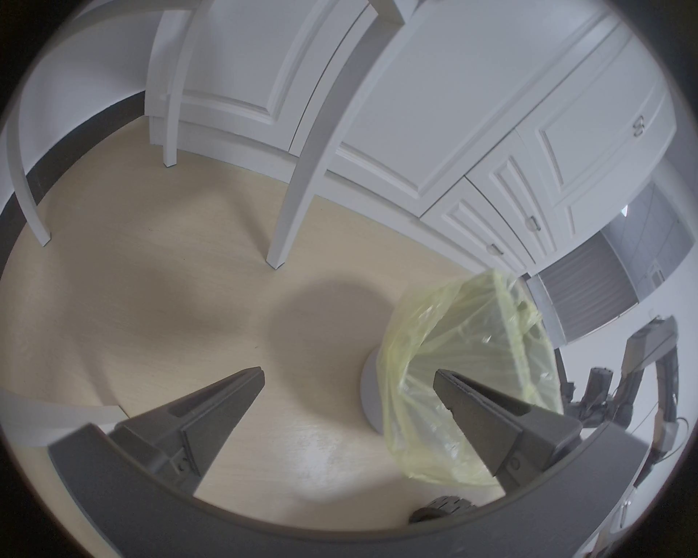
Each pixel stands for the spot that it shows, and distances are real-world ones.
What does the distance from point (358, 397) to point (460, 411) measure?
24.7 cm

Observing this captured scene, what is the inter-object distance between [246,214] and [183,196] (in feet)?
0.457

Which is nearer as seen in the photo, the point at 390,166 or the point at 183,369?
the point at 183,369

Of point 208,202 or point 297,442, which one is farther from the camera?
point 208,202

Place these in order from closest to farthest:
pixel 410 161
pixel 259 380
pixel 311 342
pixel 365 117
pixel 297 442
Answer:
pixel 259 380 → pixel 297 442 → pixel 311 342 → pixel 365 117 → pixel 410 161

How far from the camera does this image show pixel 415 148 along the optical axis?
36.0cm

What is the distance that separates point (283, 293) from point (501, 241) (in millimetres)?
775

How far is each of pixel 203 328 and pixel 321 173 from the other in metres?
0.246

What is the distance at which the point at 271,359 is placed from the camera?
239 mm

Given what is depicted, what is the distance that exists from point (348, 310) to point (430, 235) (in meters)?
0.433

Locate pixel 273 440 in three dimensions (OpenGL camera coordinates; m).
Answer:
(-0.095, -0.205, -0.184)

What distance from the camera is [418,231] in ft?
1.943

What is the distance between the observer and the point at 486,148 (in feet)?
1.079

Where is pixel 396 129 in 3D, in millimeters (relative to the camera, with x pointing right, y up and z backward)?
(102, 318, -326)

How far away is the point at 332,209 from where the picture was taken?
0.482m

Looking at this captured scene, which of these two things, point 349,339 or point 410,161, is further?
point 410,161

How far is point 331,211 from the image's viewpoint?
47.4 cm

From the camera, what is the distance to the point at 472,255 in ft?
2.260

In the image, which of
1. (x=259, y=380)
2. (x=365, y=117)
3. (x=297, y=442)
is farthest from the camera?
(x=365, y=117)

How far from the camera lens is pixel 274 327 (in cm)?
26.4

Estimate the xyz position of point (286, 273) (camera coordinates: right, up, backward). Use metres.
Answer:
(-0.108, 0.011, -0.319)

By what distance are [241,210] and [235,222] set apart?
0.037 metres

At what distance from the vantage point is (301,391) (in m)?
0.236
